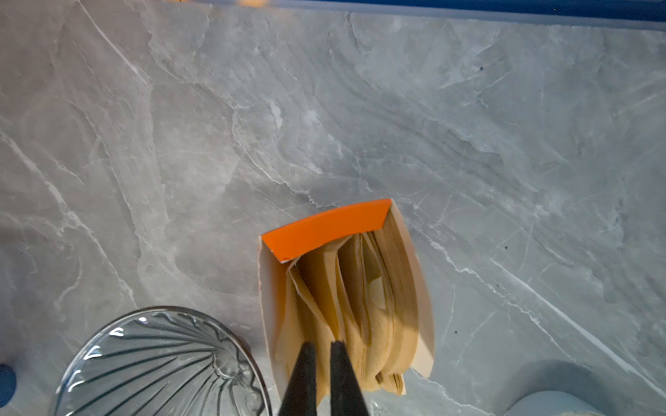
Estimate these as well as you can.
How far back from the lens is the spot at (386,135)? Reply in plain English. It's 8.8 in away.
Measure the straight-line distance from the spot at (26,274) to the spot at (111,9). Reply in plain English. Looks like 9.4 in.
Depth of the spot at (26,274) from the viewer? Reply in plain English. Close to 8.3 in.
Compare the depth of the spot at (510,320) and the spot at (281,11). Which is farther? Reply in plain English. Farther: the spot at (281,11)
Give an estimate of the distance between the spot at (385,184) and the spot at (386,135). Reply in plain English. approx 1.6 in
